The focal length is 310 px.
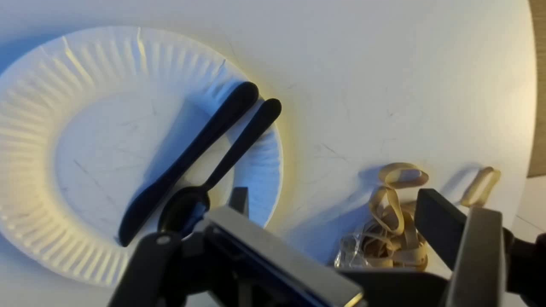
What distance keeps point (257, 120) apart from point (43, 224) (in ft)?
0.630

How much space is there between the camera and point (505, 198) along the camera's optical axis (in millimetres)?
387

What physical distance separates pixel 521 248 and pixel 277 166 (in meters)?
0.183

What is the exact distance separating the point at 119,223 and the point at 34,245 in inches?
2.46

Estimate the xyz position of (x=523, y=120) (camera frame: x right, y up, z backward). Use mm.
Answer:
(274, 38, -345)

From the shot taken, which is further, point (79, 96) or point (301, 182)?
point (301, 182)

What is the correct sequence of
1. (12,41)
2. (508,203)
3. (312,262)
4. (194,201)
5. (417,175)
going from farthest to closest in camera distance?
1. (508,203)
2. (417,175)
3. (194,201)
4. (12,41)
5. (312,262)

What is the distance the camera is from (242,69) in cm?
25.2

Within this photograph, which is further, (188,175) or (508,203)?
(508,203)

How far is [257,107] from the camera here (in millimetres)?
260

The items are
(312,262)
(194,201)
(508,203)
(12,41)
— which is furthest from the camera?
(508,203)

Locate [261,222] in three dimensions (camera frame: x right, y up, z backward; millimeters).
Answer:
(-12, -63, -291)

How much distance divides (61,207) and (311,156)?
219mm

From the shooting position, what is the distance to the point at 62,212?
0.851ft

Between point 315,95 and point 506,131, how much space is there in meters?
0.233

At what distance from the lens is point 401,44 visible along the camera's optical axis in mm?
275

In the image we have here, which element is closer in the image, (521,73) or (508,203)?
(521,73)

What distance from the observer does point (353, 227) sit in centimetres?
35.0

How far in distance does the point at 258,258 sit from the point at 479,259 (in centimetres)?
6.5

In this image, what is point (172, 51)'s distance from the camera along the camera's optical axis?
0.230 meters

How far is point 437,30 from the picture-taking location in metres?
0.277

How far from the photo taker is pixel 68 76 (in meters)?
0.217

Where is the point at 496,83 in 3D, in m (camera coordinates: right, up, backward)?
(0.224, 0.072, -0.316)
